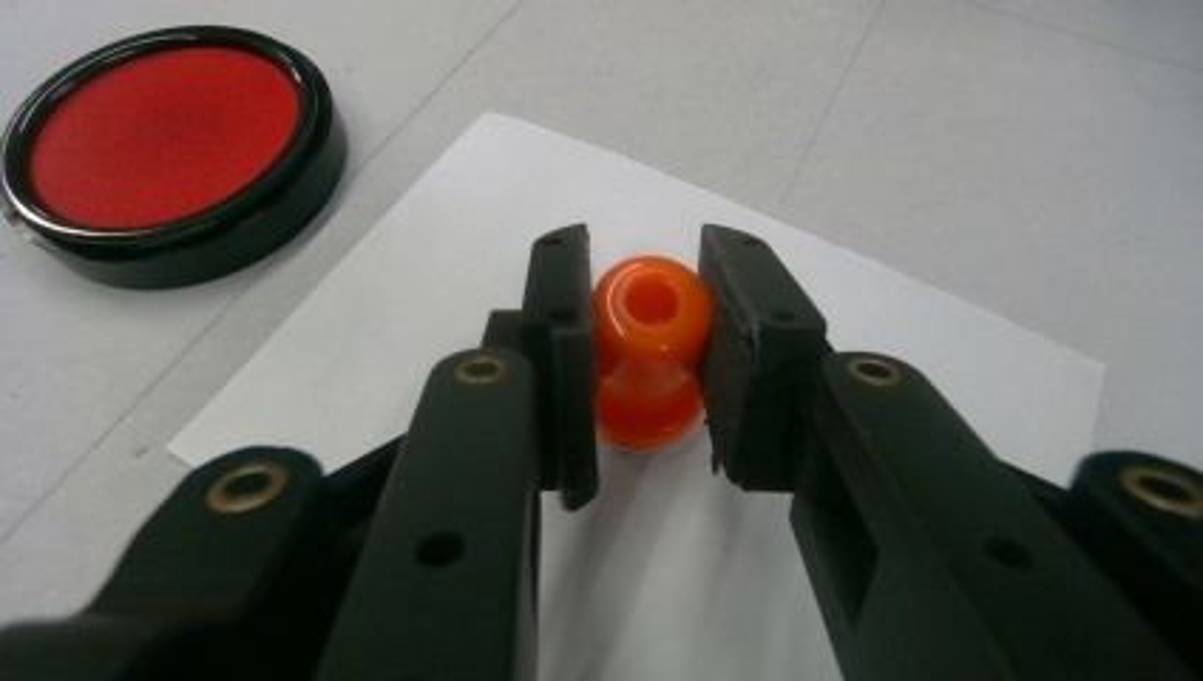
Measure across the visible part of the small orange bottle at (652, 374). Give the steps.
Actual size ≈ 3.3 cm
Edges: (652, 256), (652, 449)
Apparent size = 449 - 256 = 193 px
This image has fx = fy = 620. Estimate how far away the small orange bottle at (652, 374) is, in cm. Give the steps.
Depth = focal length * actual size / apparent size = 620 * 3.3 / 193 = 10.6 cm
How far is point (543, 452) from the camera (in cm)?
8.1
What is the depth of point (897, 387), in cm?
7.1
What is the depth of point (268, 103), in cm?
13.7
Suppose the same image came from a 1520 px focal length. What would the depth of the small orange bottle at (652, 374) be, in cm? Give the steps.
Depth = focal length * actual size / apparent size = 1520 * 3.3 / 193 = 26.0 cm
